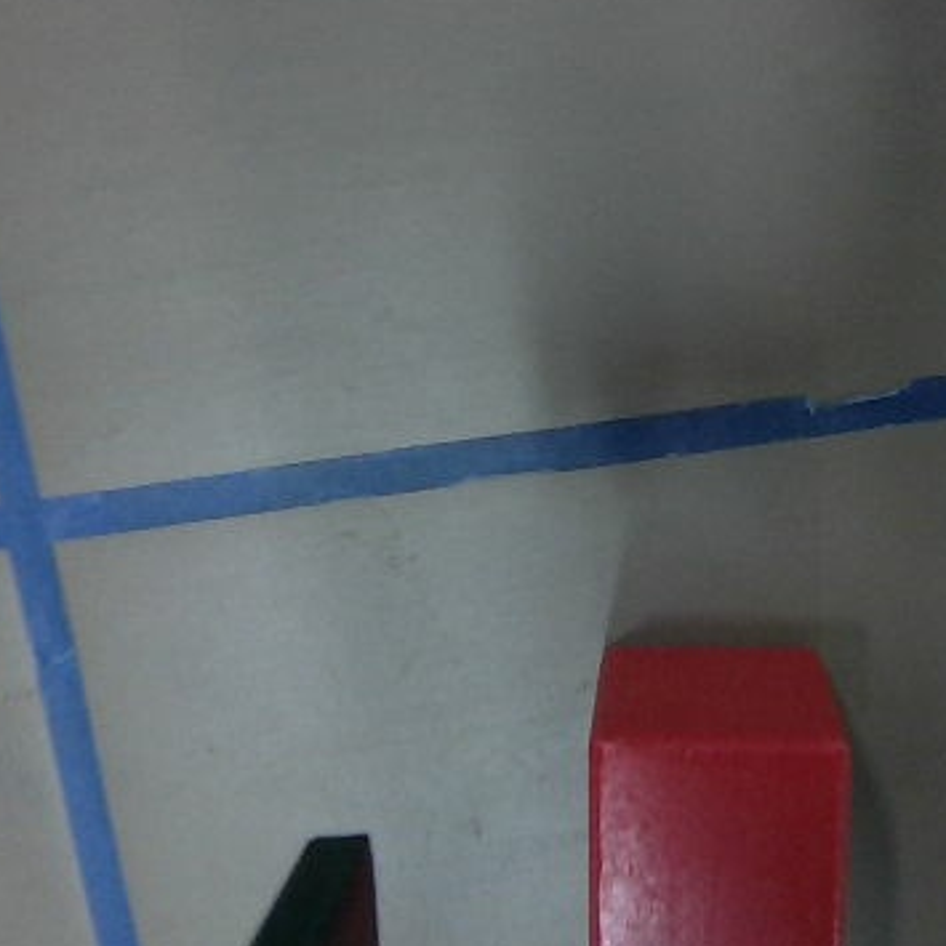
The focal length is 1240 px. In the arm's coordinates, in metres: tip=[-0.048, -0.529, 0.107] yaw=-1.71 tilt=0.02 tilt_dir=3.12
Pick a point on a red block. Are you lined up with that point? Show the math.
Red block: at (720, 742)
Spot straight below the gripper: (704, 598)
Offset right in the picture ≈ 0.001 m
Offset up in the picture ≈ -0.015 m
Picture right, in the arm's axes = (cos(yaw), sin(yaw)) = (cos(-1.71), sin(-1.71)) = (-0.139, -0.990)
Picture up, in the arm's axes = (-sin(yaw), cos(yaw)) = (0.990, -0.139)
Move = offset right × picture right + offset up × picture up = 0.001 × (-0.139, -0.990) + (-0.015) × (0.990, -0.139) = (-0.015, 0.001) m
Target = tip + move = (-0.048, -0.529) + (-0.015, 0.001) = (-0.063, -0.528) m
Length of the move = √((-0.015)² + 0.001²) = 0.015 m
Lined up (within 0.02 m)? 0.015 < 0.02, so yes
